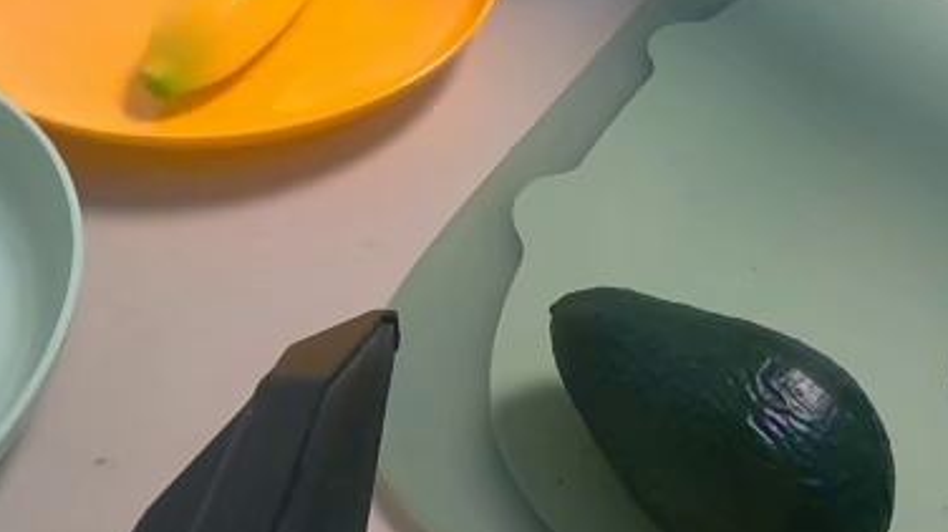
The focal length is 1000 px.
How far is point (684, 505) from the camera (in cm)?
22.4
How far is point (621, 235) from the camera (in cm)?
31.7
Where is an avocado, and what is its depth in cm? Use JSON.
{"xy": [737, 434], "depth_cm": 21.6}
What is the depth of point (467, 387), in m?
0.281
